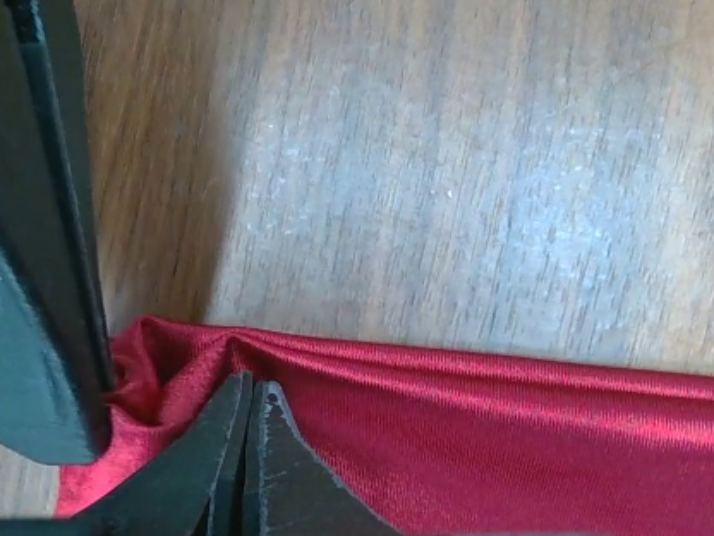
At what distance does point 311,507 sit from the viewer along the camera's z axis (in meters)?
0.079

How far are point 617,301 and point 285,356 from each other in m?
0.074

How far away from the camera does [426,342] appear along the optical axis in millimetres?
152

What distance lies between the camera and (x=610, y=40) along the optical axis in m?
0.151

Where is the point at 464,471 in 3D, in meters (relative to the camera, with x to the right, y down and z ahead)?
(0.024, 0.045, 0.150)

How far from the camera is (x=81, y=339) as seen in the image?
0.345 ft

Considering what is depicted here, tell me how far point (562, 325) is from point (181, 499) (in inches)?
3.89

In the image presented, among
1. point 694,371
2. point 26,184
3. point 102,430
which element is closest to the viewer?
point 26,184

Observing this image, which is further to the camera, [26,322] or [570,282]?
[570,282]

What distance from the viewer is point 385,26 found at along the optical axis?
15.2 cm

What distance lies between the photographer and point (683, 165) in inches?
5.96

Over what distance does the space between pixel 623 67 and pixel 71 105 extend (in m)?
0.115

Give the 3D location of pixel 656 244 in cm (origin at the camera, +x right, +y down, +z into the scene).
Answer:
(6.4, -0.5, 15.1)

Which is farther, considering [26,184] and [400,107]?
[400,107]

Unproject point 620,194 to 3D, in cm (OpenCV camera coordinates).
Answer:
(5.7, -1.6, 15.1)

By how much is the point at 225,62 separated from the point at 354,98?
31 millimetres

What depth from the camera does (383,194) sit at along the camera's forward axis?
152mm

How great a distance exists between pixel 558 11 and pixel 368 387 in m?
0.092

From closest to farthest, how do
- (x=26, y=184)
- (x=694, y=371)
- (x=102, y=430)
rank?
(x=26, y=184)
(x=102, y=430)
(x=694, y=371)

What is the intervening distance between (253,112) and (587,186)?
76 mm

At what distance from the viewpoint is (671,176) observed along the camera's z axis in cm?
15.1

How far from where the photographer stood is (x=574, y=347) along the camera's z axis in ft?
0.497
